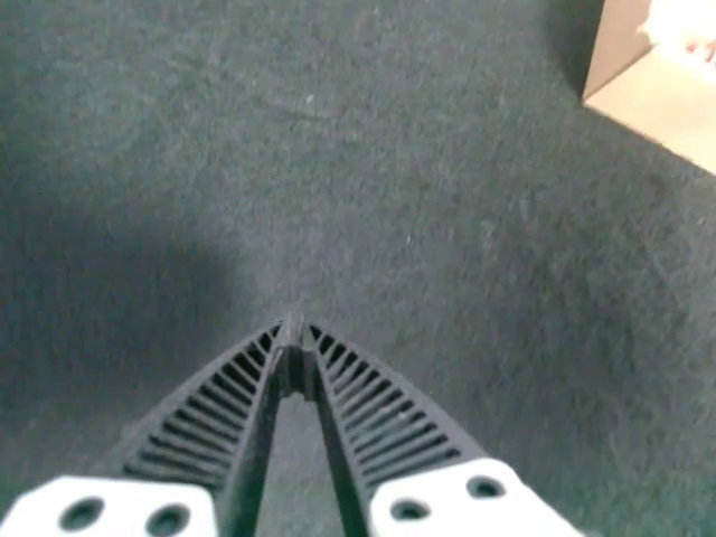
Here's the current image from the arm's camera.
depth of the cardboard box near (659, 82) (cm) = 18
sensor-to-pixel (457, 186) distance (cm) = 18
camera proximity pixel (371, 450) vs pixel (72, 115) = pixel (371, 450)
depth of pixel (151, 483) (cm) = 7
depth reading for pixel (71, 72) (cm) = 16
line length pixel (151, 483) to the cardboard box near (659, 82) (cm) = 20
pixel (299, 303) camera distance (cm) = 16
